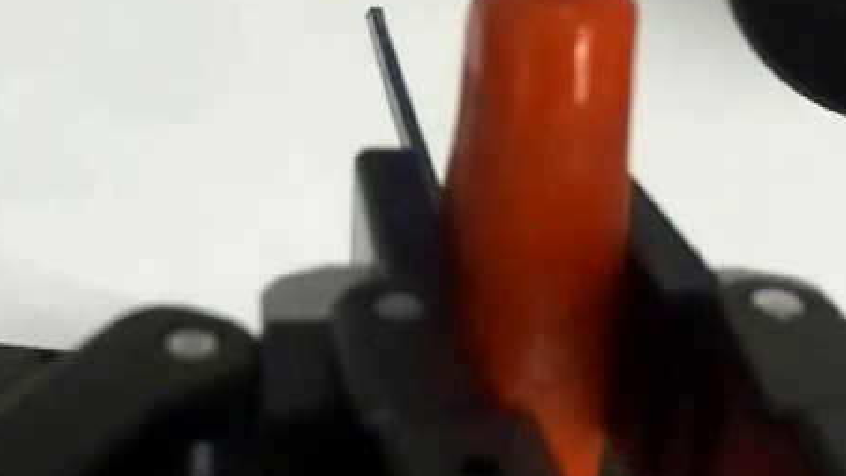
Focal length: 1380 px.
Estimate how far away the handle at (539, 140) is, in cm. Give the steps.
Actual size: about 1.7 cm
Endpoints: (454, 136), (628, 146)
Apparent size = sqrt((628 - 454)^2 + (146 - 136)^2) = 174 px
Distance = focal length * actual size / apparent size = 1380 * 1.7 / 174 = 13.5 cm
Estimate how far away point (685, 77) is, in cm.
46.1
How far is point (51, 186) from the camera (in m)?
0.463
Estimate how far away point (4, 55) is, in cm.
43.3
